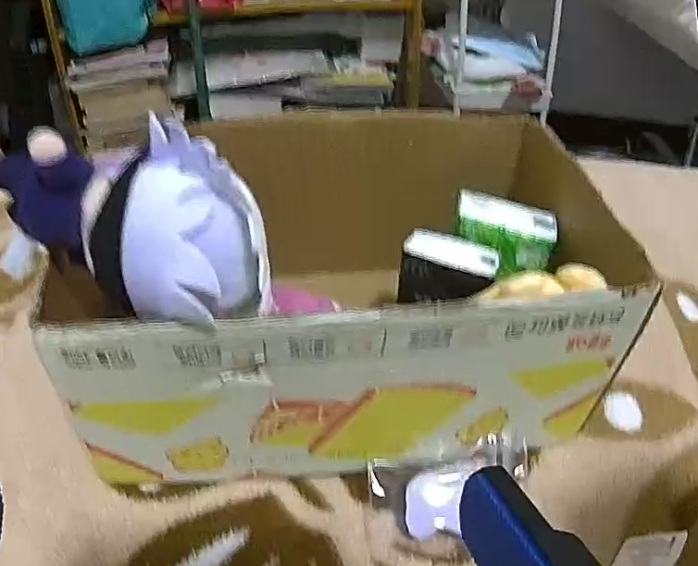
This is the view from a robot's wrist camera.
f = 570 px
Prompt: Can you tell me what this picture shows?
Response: An open cardboard box on a patterned cloth holds a lavender plush doll, a black packet, a green packet and some tan rounded items, with shelves of papers behind it.

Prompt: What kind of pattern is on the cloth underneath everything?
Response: Brown and white patches on beige

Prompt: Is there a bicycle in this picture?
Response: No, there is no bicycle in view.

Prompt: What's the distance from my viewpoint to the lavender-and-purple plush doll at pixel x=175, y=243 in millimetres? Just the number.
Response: 155

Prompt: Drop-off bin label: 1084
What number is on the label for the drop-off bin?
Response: The drop-off bin label is 1084.

